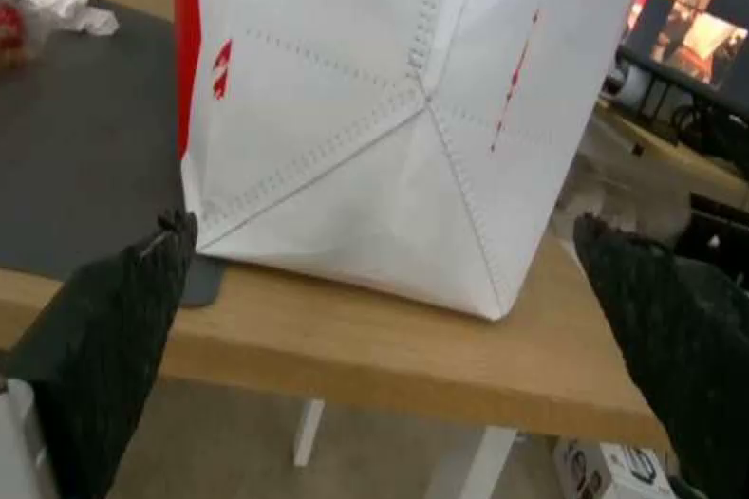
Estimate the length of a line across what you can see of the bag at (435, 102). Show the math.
Real size ≈ 23.1 cm
Edges: (179, 102), (592, 102)
Size in the image = 592 - 179 = 413 px
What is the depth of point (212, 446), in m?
1.129
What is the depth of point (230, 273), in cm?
25.7
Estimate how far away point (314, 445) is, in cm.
122.4
